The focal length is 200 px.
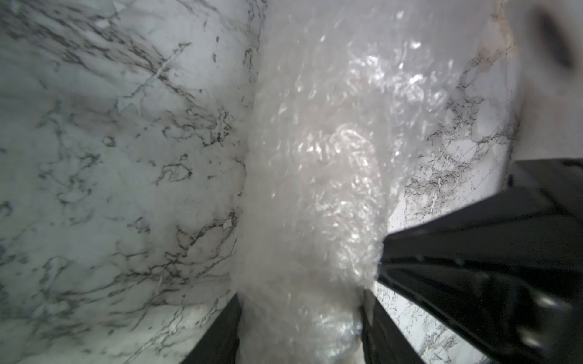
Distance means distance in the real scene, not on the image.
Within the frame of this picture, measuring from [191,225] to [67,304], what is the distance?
0.053m

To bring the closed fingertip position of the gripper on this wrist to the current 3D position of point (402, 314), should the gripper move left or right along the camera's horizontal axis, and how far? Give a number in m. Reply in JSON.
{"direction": "right", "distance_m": 0.103}

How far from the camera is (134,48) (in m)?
0.086

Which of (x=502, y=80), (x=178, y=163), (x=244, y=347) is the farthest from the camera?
(x=502, y=80)

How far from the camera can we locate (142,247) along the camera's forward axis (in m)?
0.094

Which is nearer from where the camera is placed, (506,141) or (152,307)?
(152,307)

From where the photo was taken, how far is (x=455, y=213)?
0.252 feet

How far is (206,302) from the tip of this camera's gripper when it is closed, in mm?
51

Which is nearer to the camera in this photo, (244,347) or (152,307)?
(244,347)

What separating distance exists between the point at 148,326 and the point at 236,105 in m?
0.111

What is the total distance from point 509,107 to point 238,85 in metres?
0.359

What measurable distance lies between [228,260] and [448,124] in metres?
0.233

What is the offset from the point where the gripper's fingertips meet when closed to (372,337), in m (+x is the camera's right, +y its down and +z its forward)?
(0.027, 0.001, -0.022)

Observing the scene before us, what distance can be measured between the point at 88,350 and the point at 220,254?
6.3 cm

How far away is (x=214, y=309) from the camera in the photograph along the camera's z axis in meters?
0.112

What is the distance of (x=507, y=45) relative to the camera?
0.253m

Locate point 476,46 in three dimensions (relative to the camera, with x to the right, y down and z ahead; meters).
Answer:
(0.194, -0.140, 0.219)

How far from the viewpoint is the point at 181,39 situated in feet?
0.306

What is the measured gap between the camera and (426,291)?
0.093 meters

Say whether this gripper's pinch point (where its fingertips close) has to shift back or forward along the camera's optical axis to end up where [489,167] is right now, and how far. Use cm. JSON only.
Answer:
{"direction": "forward", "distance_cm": 16.4}

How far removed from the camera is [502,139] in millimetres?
271

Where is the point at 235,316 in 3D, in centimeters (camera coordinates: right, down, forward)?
(-2.3, 4.7, 7.8)

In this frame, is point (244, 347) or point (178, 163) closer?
point (244, 347)

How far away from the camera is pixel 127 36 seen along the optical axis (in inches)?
3.32

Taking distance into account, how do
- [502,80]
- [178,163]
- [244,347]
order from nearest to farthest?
[244,347], [178,163], [502,80]

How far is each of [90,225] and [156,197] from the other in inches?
1.00

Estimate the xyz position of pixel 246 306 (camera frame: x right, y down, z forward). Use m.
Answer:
(-0.020, 0.045, 0.080)
